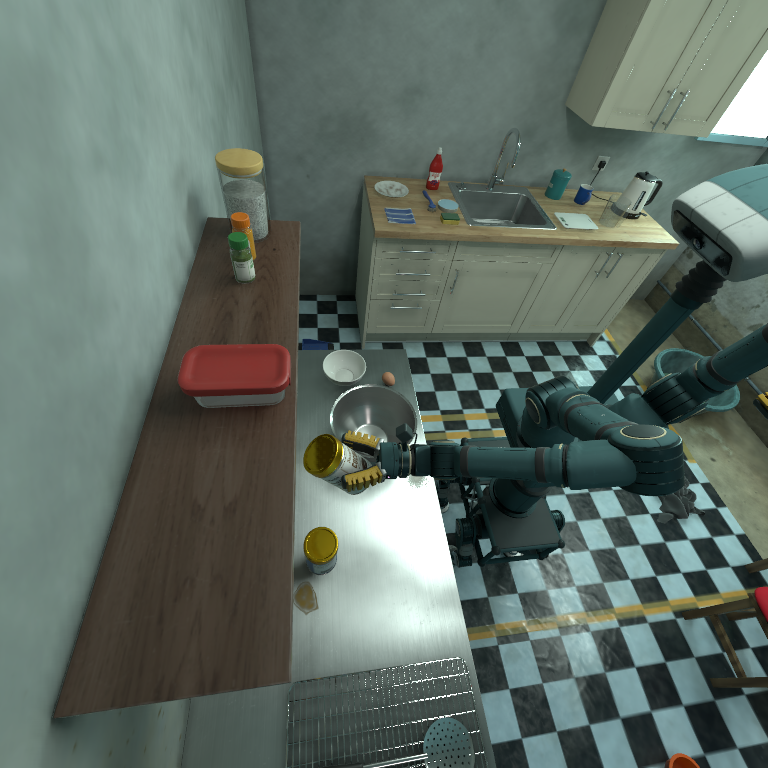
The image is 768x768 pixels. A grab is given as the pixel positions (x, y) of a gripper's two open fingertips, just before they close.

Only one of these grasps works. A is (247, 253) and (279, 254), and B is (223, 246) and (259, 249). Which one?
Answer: B

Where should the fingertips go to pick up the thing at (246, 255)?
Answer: [[225, 252], [255, 249]]

